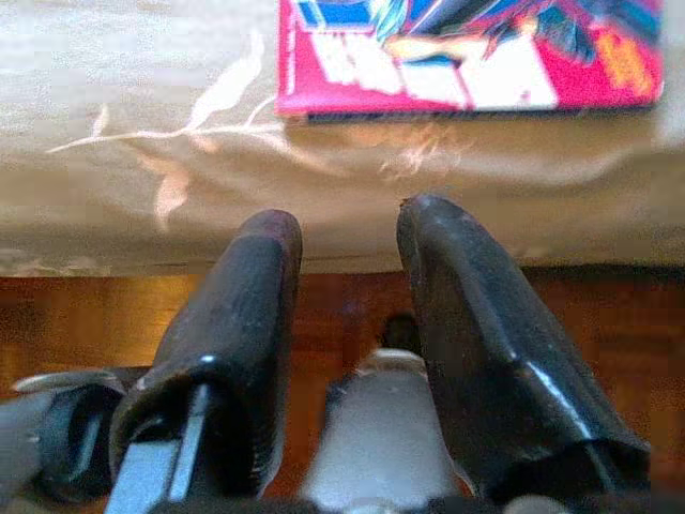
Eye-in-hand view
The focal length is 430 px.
Roughly how much farther back than the point at (282, 255) is the point at (528, 150)? 0.166 m.
Identify whichever of the point at (41, 478) and the point at (63, 180) lies farther from the camera. The point at (41, 478).
Range to the point at (617, 90)? 0.230 m.
Would you say the point at (173, 126) lies more than 0.5 m from where the camera is? No.
What is the depth value of the point at (492, 127)? 0.238 m.
How far do you reckon the point at (528, 150) is from the point at (63, 180)? 0.280 m.
